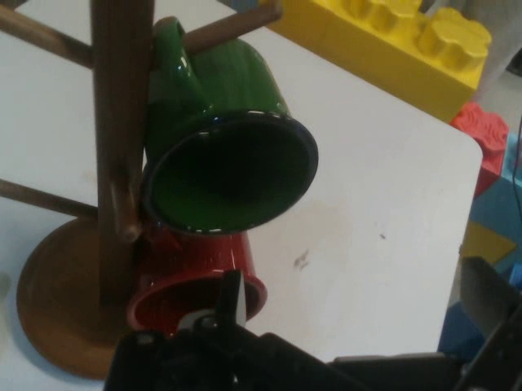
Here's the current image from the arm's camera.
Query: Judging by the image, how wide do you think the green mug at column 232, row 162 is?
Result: roughly 79 mm
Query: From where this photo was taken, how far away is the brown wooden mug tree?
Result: It's 398 mm away.
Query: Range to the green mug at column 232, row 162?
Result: About 289 mm.
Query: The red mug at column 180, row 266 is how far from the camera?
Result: Around 309 mm.
